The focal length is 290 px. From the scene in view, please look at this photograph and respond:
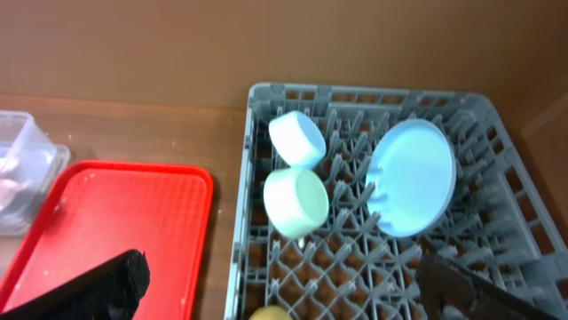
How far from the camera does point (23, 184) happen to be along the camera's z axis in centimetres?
49.6

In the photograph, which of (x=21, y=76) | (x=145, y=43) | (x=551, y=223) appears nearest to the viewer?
(x=551, y=223)

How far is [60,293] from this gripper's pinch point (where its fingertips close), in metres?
0.06

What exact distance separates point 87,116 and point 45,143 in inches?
4.89

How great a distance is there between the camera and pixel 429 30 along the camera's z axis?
1.587ft

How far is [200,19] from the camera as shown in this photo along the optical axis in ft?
1.57

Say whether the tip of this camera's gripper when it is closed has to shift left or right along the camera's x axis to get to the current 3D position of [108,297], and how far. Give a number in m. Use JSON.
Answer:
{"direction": "left", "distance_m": 0.045}

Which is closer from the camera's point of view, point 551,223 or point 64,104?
point 551,223

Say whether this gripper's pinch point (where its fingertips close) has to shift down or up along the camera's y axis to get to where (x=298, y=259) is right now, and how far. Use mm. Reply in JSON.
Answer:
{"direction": "down", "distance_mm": 133}

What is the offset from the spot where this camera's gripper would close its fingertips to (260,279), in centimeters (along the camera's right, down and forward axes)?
(-3.3, 15.9, 36.9)

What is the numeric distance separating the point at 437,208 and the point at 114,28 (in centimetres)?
59.5

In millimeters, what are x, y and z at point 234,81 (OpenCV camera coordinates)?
(-95, -159, 589)

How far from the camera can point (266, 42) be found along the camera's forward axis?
0.51m

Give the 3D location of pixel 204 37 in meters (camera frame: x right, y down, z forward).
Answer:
(-0.136, -0.215, 0.509)

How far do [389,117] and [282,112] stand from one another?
232mm

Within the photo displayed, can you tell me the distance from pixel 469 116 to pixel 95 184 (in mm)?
773

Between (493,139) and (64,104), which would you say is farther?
(64,104)

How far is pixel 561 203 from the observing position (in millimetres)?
556

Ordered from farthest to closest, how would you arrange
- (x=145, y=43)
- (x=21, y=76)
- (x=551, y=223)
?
1. (x=21, y=76)
2. (x=145, y=43)
3. (x=551, y=223)

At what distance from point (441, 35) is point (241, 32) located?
1.126 feet

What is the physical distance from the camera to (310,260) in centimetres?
46.1

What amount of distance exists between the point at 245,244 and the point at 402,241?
0.891 feet

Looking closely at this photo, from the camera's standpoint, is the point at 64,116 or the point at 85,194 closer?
the point at 85,194

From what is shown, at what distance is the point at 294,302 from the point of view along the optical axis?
0.45 m

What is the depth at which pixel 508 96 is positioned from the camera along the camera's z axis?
0.59 meters

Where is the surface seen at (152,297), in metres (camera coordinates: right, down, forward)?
(-0.203, 0.217, 0.450)

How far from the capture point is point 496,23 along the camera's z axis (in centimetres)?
47.1
